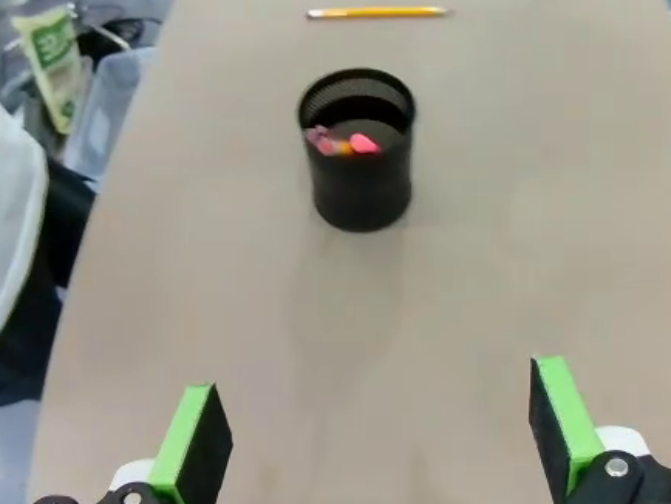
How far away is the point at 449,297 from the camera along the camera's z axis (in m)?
0.41

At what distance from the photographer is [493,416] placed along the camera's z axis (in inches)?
14.35

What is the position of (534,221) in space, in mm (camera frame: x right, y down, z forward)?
(159, -24, 431)

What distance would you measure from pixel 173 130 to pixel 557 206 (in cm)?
35.5

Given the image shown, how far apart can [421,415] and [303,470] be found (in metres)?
0.09

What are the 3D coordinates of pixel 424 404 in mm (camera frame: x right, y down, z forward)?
(60, 105, 374)

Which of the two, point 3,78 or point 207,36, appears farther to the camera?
point 3,78

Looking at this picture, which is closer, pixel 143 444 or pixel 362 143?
pixel 362 143

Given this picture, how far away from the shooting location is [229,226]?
45.6 centimetres

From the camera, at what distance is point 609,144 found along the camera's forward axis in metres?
0.46

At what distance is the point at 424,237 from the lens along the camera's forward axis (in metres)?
0.43

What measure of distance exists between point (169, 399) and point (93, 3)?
2.26m

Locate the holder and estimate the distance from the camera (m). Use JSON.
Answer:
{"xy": [357, 149], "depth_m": 0.349}

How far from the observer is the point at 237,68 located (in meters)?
0.55

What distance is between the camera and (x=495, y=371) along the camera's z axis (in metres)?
0.38

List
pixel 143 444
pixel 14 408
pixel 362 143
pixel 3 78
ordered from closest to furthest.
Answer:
pixel 362 143, pixel 143 444, pixel 14 408, pixel 3 78

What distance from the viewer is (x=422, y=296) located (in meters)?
0.41

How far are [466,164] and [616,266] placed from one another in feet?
0.50
